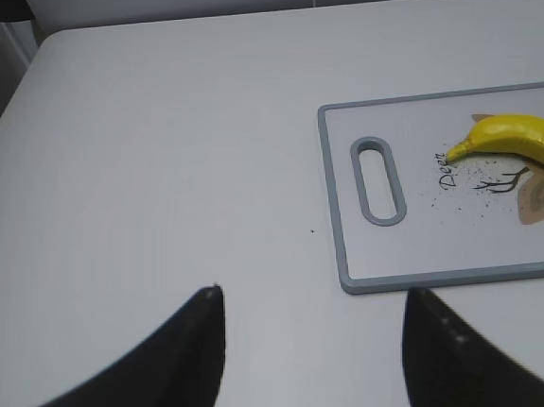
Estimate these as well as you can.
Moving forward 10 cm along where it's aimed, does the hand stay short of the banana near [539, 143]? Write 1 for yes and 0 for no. 1
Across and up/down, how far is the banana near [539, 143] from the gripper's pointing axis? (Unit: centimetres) right: 19.5 and down: 2.6
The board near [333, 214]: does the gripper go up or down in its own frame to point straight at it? down
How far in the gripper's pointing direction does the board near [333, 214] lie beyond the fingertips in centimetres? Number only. 26.4
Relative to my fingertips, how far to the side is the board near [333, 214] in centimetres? right: 2.2
